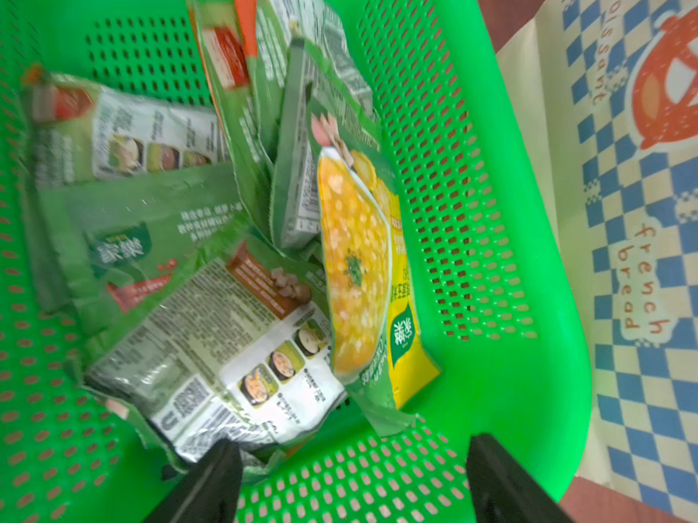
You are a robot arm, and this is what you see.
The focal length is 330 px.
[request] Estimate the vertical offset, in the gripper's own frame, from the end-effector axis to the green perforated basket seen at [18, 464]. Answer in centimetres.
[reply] Down: 3.8 cm.
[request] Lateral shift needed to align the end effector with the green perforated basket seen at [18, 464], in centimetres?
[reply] Left: 13.4 cm.
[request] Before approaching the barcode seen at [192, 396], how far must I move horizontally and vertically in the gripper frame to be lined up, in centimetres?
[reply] Left: 8.2 cm, then down: 4.4 cm.
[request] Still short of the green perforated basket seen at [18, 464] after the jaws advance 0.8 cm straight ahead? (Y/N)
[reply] Y.
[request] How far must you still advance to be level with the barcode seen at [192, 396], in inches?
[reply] 2.2 in.
